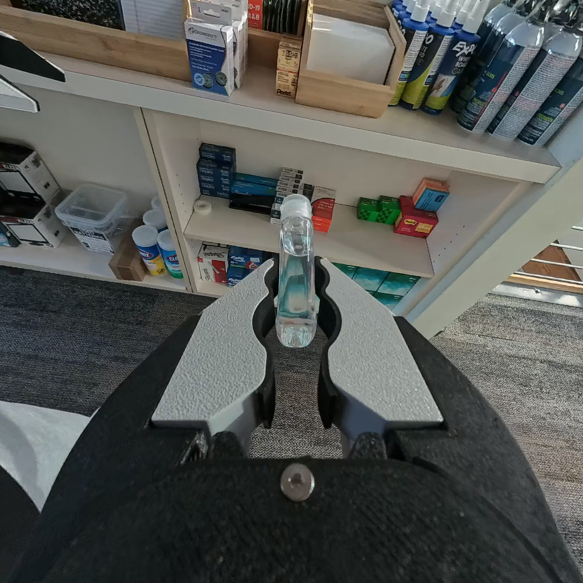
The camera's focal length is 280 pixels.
camera-nearest of the point at (498, 419) and the point at (464, 345) = the point at (498, 419)
the point at (483, 275) depth (from camera) = 828 mm
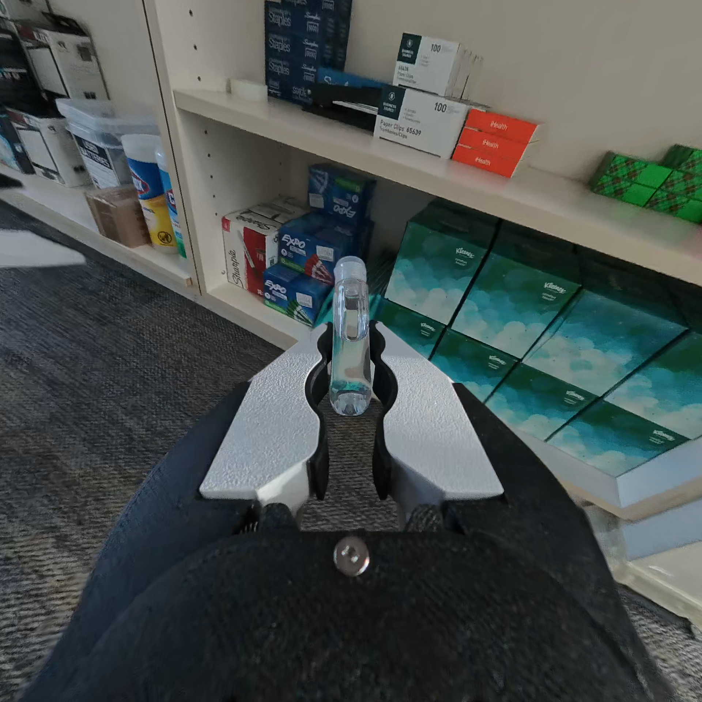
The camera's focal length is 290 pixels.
camera-nearest of the point at (263, 529) and the point at (106, 116) = the point at (263, 529)
the point at (135, 366) depth (from camera) = 597 mm
